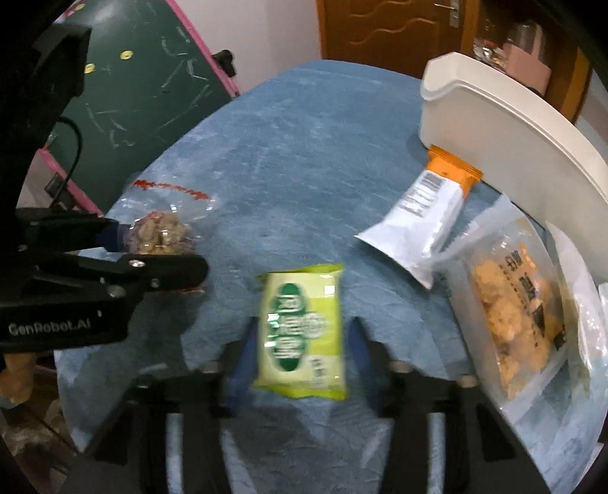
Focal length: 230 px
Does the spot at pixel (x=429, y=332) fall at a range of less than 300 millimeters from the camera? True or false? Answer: True.
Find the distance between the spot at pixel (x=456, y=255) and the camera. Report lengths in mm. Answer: Roughly 103 millimeters.
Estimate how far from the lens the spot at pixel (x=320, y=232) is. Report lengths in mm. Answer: The spot at pixel (x=320, y=232) sits about 151 millimeters away.
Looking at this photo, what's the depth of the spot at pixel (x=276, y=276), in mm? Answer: The depth is 121 millimeters.
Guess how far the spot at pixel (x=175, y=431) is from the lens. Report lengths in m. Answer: The spot at pixel (x=175, y=431) sits about 0.096 meters away.
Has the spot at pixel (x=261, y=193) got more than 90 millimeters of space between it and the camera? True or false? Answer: True.
